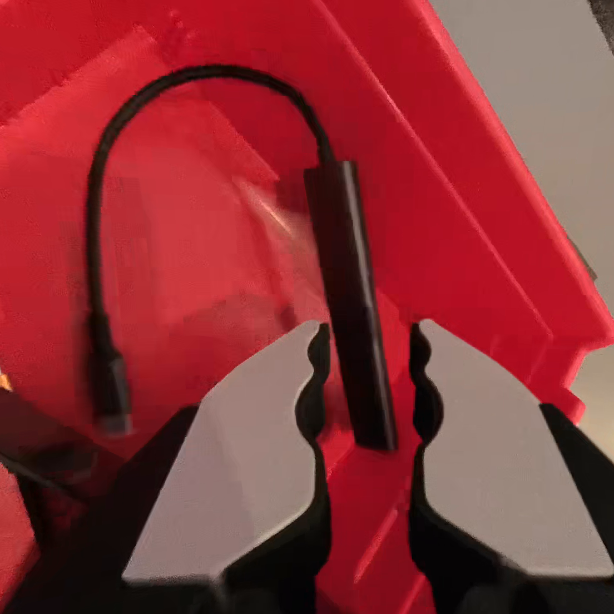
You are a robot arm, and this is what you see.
depth from camera for the spot at [266, 326]
Answer in a sentence.
The depth at the spot at [266, 326] is 20.8 cm.
Depth reading at the spot at [539, 556]? Answer in a sentence.
The distance between the lens and the spot at [539, 556] is 5.7 cm.
Tell me the distance between the spot at [95, 410] and the spot at [334, 548]. Answer in a sentence.
The distance of the spot at [95, 410] from the spot at [334, 548] is about 10.8 cm.
